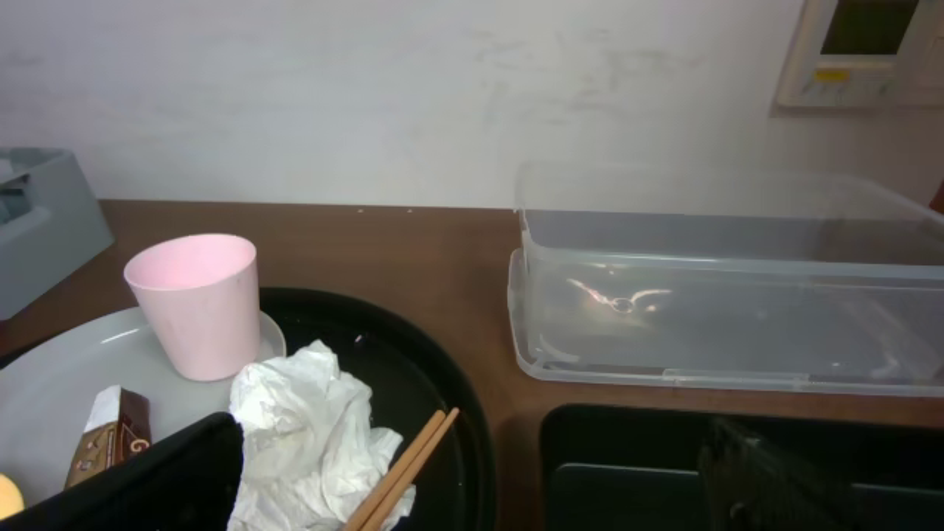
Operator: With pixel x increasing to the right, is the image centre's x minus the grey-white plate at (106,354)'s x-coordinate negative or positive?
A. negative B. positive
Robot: B. positive
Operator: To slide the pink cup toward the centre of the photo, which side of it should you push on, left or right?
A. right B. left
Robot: B. left
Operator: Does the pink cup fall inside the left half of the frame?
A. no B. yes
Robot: B. yes
